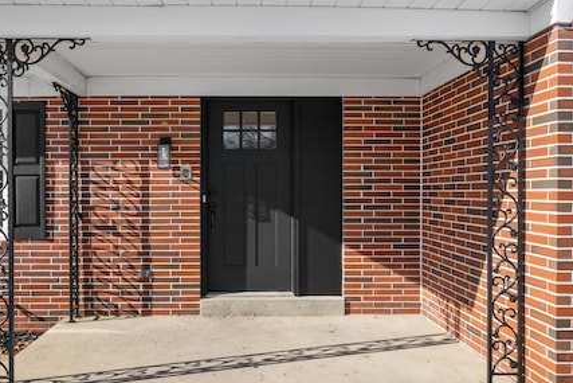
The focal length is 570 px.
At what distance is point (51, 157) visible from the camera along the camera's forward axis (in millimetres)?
5918

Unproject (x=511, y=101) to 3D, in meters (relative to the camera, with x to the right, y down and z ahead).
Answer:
(1.55, -0.62, 4.08)

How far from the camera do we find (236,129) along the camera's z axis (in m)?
6.35

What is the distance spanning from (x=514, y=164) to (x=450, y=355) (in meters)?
1.70

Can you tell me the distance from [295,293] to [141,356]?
208cm

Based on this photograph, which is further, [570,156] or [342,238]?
[342,238]

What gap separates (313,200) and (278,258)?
747 millimetres

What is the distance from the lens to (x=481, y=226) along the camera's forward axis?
482 cm

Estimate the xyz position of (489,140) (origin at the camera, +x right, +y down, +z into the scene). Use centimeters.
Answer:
(140, -35, 408)

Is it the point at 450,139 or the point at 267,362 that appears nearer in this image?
the point at 267,362

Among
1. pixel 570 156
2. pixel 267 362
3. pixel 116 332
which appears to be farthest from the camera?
pixel 116 332

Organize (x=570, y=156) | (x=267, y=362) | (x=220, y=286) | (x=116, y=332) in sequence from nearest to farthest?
1. (x=570, y=156)
2. (x=267, y=362)
3. (x=116, y=332)
4. (x=220, y=286)

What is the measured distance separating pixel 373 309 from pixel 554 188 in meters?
2.98

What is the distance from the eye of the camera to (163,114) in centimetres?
606

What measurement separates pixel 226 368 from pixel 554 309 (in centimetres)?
232

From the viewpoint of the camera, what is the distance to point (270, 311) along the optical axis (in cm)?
602

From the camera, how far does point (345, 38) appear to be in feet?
12.8

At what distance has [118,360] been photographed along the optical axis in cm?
452

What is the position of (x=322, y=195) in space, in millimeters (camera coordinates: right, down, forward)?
(393, 45, 6338)

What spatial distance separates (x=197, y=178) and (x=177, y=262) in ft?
3.04

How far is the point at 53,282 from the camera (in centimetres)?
590

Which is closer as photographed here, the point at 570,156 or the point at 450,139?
the point at 570,156

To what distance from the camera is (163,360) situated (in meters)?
4.54
